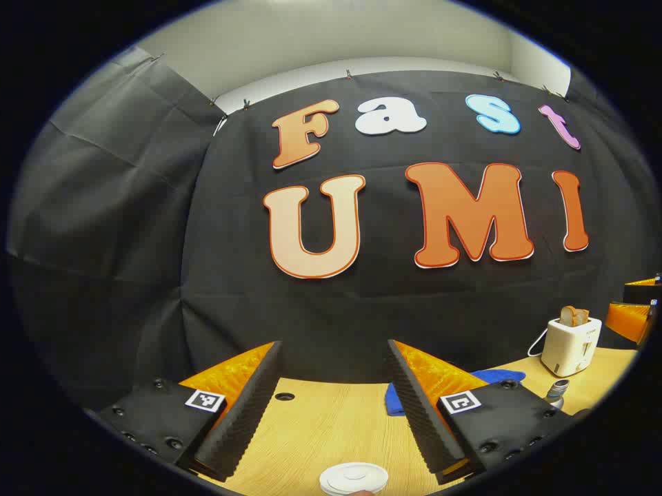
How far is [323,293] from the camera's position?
57.6 cm

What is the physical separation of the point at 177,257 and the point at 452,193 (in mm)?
873

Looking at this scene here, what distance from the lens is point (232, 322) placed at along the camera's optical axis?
612 mm

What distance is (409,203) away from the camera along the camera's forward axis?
538 millimetres

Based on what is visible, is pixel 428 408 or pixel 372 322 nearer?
pixel 428 408

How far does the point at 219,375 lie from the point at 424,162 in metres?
0.65

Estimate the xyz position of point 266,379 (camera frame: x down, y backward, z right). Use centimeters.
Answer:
(8.3, -9.9, -3.6)

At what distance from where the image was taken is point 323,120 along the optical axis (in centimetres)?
65.5

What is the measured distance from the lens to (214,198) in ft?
2.28

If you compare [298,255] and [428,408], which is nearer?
[428,408]

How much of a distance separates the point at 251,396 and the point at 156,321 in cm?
67.2

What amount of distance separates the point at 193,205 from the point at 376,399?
0.93m

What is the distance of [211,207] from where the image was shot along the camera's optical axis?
0.69 m

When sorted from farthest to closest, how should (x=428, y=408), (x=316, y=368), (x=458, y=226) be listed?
(x=316, y=368), (x=458, y=226), (x=428, y=408)

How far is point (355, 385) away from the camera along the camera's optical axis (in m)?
0.54

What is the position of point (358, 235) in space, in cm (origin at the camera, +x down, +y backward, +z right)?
(-3.6, -56.8, 7.2)

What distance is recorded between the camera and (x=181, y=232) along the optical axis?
2.151 ft
